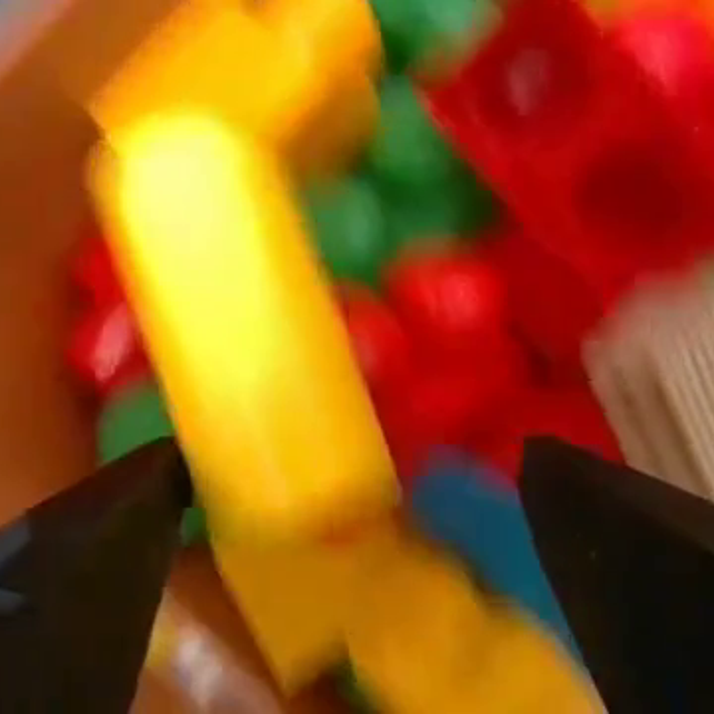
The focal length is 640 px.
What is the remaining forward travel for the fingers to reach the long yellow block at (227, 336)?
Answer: around 0.6 centimetres
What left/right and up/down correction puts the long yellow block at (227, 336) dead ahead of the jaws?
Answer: left: 2.1 centimetres; up: 2.3 centimetres
